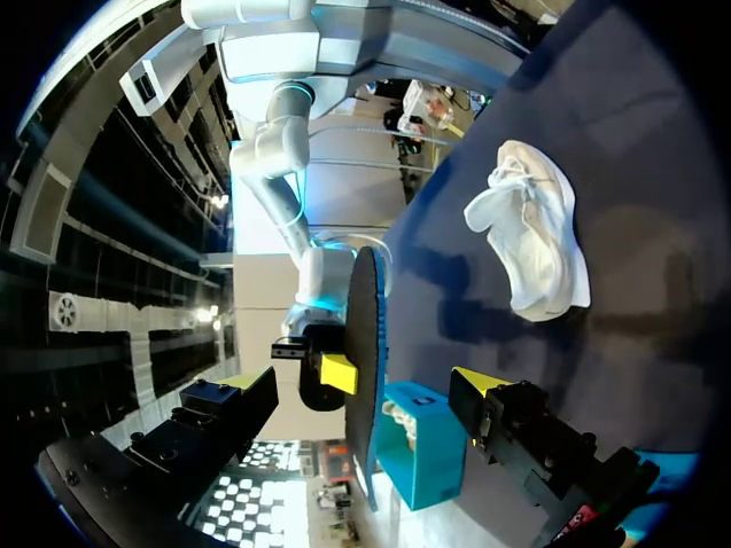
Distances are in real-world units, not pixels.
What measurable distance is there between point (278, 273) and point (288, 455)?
5.59m

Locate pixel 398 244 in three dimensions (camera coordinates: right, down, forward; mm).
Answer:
(135, -119, 979)

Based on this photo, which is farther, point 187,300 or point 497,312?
point 187,300

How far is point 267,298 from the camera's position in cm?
222.7

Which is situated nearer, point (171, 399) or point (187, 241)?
point (171, 399)

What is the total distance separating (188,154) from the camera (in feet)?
11.97

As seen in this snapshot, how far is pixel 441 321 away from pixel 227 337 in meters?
6.66

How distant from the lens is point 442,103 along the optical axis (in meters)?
1.67

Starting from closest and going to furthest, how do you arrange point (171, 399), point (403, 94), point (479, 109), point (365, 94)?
point (479, 109) → point (403, 94) → point (365, 94) → point (171, 399)

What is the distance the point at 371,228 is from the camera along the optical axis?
246.0cm

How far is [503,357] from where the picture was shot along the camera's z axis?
393 millimetres

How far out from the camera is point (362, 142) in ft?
8.37

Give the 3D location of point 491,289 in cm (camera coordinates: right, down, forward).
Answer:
(25.5, 3.0, 44.2)

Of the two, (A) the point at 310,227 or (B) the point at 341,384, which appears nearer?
(B) the point at 341,384

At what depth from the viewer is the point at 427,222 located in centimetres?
72.7

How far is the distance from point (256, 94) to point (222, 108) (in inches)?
229.73

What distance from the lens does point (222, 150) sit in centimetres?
467.2

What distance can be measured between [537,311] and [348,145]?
9.122 ft

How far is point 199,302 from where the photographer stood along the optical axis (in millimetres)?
5045

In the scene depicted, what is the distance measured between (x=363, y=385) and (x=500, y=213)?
0.28 meters

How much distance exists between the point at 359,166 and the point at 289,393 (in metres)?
2.58

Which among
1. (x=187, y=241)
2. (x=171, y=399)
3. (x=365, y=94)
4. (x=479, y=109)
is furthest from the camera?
(x=187, y=241)

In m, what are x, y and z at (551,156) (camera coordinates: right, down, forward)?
(0.295, -0.189, 0.267)
